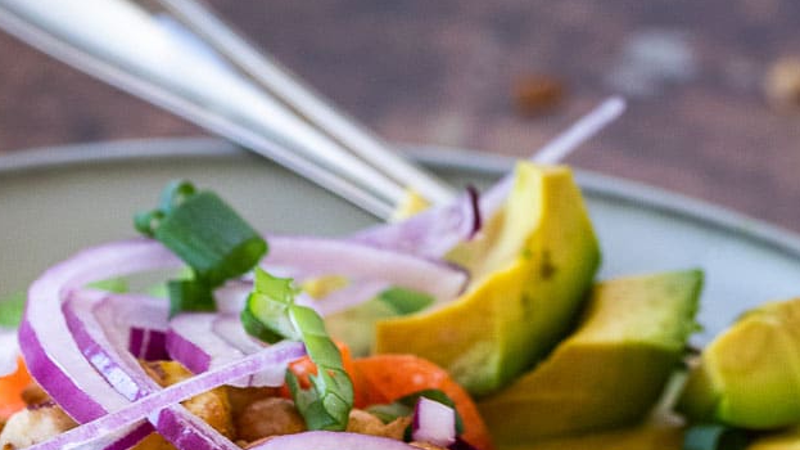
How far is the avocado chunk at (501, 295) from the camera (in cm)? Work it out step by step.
Edge pixels: (568, 169), (404, 354)
Real size ≈ 3.1 cm
Apparent size = √((568 − 404)² + (354 − 169)²) = 247 px
Focal length ≈ 4300 px
Distance from the camera = focal length × real size ÷ apparent size = 4300 × 3.1 ÷ 247 = 54.0 cm
